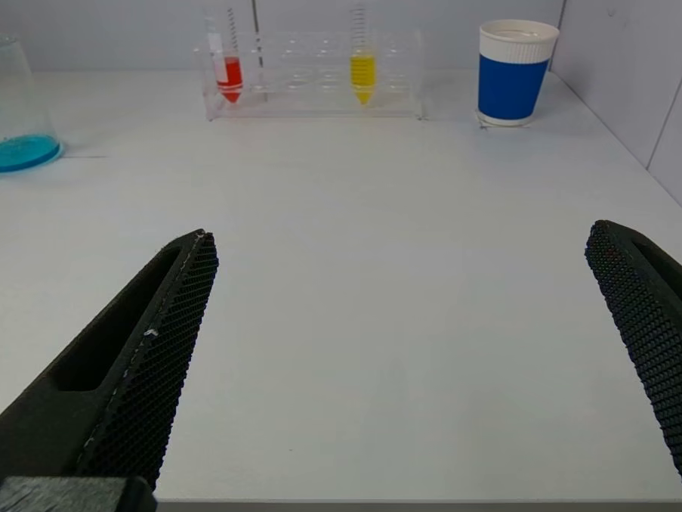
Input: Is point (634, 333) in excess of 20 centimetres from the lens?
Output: No.
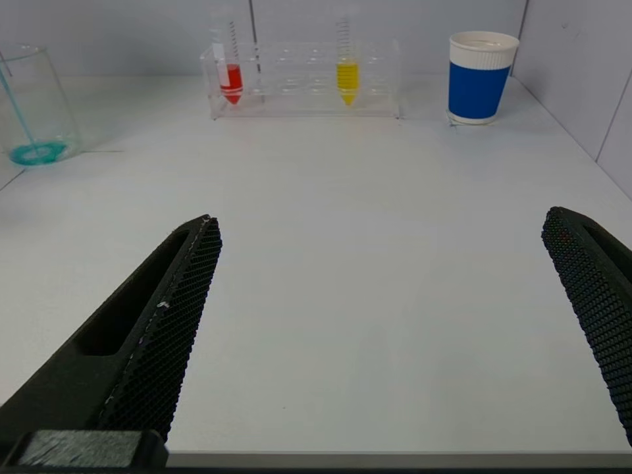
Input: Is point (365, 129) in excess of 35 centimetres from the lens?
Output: Yes.
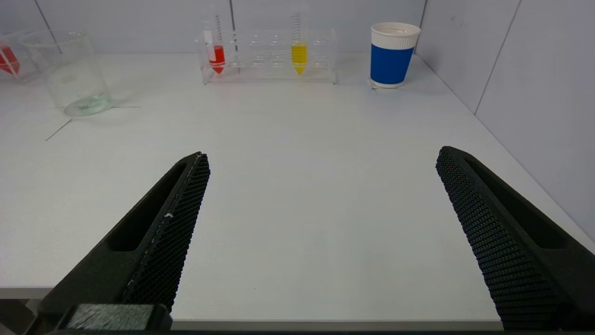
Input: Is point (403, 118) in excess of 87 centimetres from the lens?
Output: No.
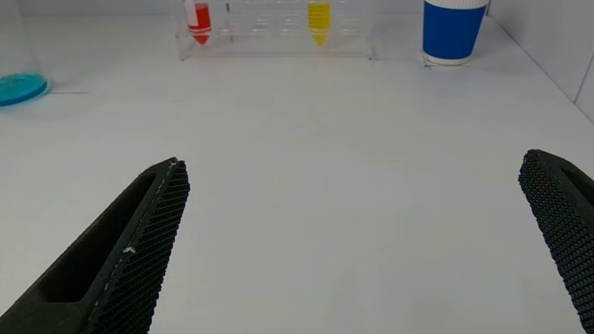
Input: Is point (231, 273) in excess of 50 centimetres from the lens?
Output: No.
